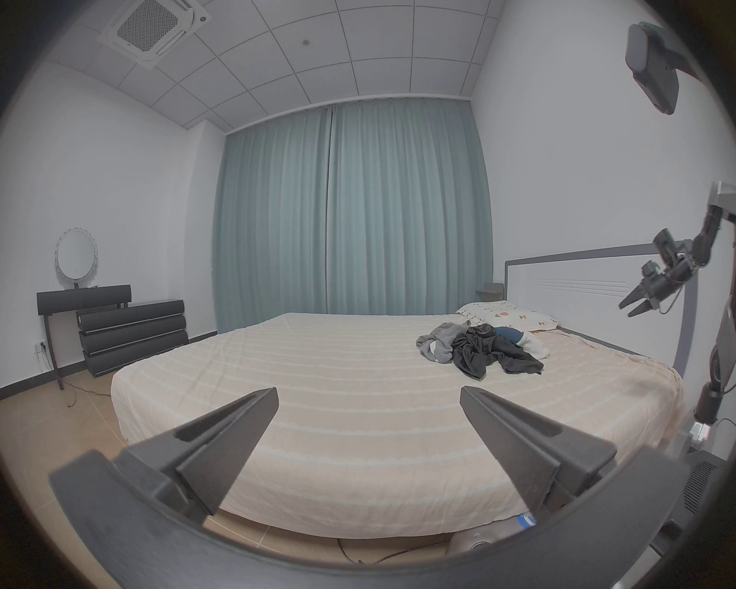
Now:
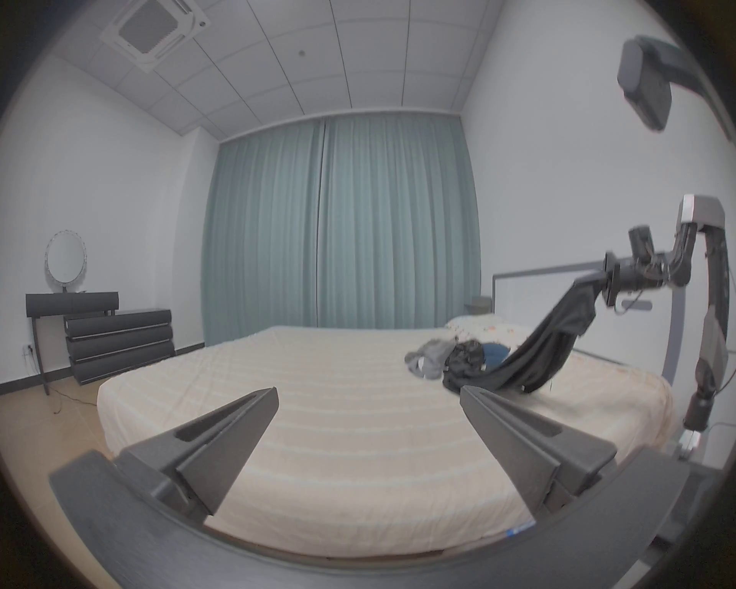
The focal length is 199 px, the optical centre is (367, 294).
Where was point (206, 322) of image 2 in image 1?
[218, 311]
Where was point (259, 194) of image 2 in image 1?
[268, 184]
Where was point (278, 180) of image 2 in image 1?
[286, 169]
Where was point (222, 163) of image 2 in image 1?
[230, 154]
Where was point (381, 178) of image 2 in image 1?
[390, 164]
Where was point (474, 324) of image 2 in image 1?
[486, 311]
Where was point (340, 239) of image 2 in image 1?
[350, 226]
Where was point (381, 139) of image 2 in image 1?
[390, 124]
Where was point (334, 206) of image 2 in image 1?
[343, 193]
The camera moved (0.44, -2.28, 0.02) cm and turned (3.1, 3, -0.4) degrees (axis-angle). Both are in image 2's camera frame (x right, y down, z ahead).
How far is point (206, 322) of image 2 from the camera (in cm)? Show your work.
Same point in image 1: (218, 311)
Lens distortion: too large to triangulate
Estimated depth ≈ 213.0 cm
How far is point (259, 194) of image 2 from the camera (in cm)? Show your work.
Same point in image 1: (268, 184)
Lens distortion: too large to triangulate
Estimated depth ≈ 202.1 cm
